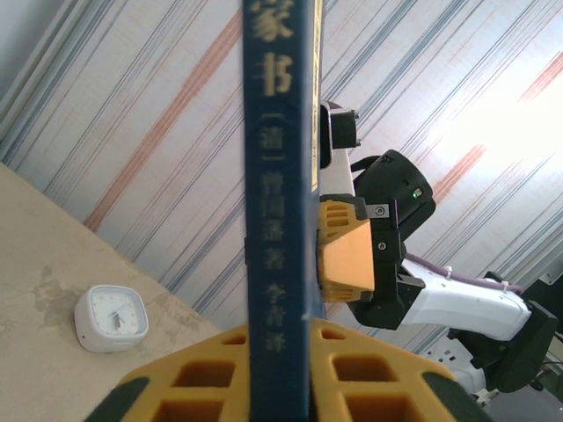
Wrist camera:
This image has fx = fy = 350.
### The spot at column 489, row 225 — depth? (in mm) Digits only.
732

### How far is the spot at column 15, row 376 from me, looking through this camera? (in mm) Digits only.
377

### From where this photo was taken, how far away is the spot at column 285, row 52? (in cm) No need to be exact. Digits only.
5

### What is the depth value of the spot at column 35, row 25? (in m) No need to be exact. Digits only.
0.67

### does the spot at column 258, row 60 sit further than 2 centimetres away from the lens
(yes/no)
Yes

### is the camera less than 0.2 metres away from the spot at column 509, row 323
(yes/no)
No

